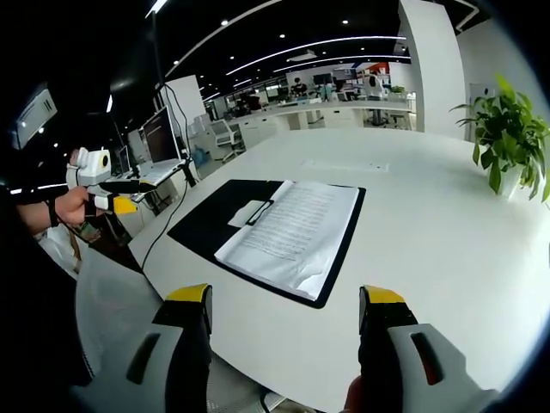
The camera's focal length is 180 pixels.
**Question:** Less than 2.8 meters between the lens and the point at [329, 85]?
**Answer:** no

**Question:** Checking: how far is the point at [393, 119] from my camera right now (m)?
**Answer:** Its depth is about 3.27 meters.

**Question:** Check whether the distance from the camera to the point at [204, 110] exceeds 7 meters.
**Answer:** no

**Question:** How far away from the viewer does the point at [271, 199] sit (m)?
**Answer:** Depth: 0.46 meters.

**Question:** What's the camera's distance to the point at [296, 58] (m)?
**Answer:** The depth is 4.43 meters.

**Question:** What's the difference between how far the point at [327, 78] is and how far the point at [256, 366] is from the camera (m)?
**Answer:** My estimate is 4.37 meters.

**Question:** I'm wondering how far the point at [393, 119] is from the point at [327, 78]. Use m.
**Answer:** The distance is about 2.67 meters.

